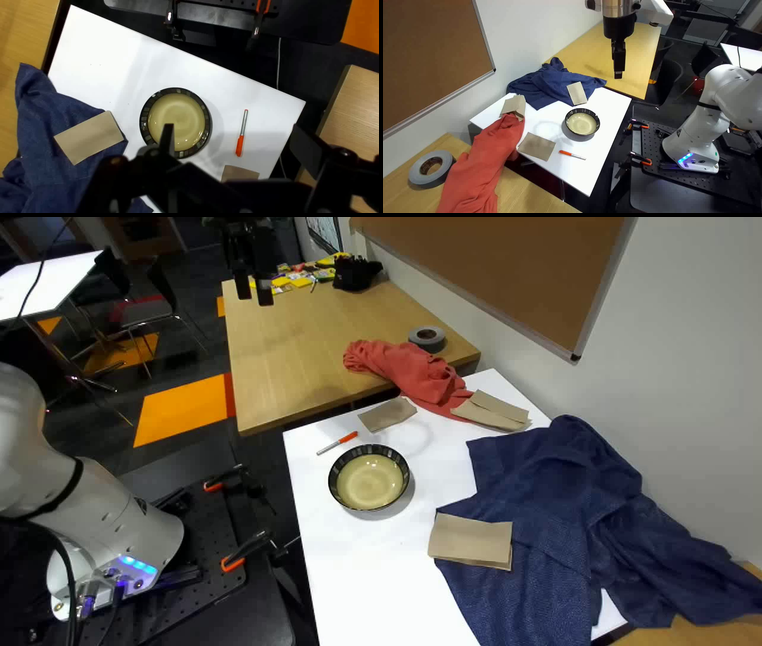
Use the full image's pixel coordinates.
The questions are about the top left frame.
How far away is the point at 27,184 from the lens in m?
0.630

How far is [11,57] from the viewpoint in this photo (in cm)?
68.1

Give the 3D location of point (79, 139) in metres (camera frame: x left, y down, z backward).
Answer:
(0.323, 0.092, -0.624)

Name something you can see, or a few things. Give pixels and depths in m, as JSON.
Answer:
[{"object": "bowl", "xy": [178, 113], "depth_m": 0.638}, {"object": "white table", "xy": [97, 68], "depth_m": 0.661}, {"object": "pen", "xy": [242, 133], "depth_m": 0.635}]

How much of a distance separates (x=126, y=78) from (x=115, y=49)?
3.69 inches

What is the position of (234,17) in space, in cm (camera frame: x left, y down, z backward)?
(-10.7, -22.1, -53.6)

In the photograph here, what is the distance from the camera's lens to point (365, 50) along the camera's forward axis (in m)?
1.228

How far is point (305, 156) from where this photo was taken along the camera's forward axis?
0.140m

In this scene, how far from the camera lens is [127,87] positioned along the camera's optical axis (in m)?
0.657

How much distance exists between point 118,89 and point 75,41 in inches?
7.75

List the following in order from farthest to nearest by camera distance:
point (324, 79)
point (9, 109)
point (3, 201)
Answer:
point (324, 79) → point (9, 109) → point (3, 201)

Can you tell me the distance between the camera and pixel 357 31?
118.6cm

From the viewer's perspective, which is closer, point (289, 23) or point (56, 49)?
point (289, 23)

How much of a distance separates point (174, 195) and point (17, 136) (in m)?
0.806

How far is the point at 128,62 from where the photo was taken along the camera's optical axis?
2.132 ft

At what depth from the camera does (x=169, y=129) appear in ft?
0.476

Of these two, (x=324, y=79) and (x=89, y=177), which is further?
(x=324, y=79)

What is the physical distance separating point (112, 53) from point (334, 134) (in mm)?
686
